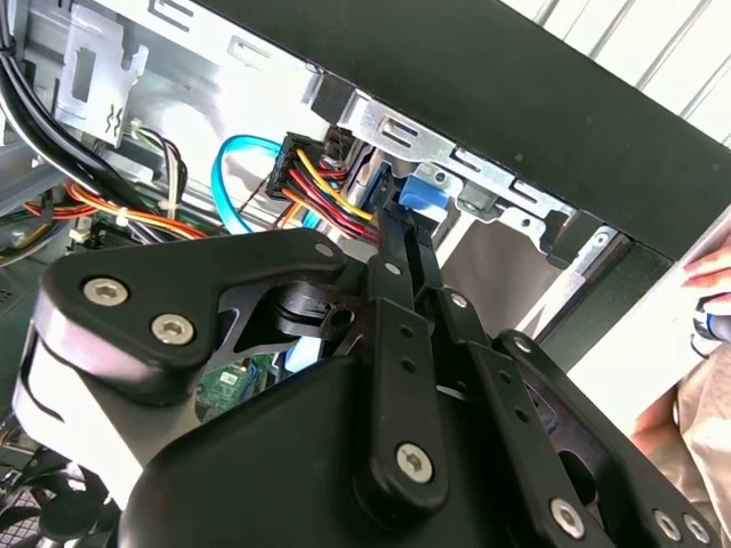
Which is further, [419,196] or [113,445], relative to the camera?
[419,196]

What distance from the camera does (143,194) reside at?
12.30 inches

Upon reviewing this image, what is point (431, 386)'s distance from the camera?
8.3cm

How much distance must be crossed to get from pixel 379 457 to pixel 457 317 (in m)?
0.062

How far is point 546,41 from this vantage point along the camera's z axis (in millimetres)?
118

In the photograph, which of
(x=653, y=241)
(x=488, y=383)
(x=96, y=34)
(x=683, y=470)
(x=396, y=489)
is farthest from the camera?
(x=683, y=470)

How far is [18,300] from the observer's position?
0.310 meters

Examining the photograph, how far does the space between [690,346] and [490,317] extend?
266 millimetres

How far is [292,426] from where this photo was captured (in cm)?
6.9

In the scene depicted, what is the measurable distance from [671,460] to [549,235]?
52.0 centimetres

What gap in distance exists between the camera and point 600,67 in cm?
12.1

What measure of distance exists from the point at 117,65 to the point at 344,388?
22.6 centimetres

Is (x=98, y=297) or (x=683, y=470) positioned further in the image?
(x=683, y=470)

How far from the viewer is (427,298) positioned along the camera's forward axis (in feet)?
0.424

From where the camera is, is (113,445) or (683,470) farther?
(683,470)

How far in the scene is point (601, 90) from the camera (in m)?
0.123

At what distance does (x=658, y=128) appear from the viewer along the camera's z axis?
12.8cm

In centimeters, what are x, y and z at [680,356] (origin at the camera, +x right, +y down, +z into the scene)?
(28.0, 7.6, 39.6)

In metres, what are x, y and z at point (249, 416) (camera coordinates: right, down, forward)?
(-0.017, 0.022, 0.068)

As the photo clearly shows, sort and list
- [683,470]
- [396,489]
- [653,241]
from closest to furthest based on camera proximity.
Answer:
[396,489] → [653,241] → [683,470]

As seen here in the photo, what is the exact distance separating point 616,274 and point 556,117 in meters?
0.061

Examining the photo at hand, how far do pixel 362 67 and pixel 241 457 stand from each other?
0.333 ft

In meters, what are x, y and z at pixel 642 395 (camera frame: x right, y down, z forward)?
(0.262, 0.117, 0.422)
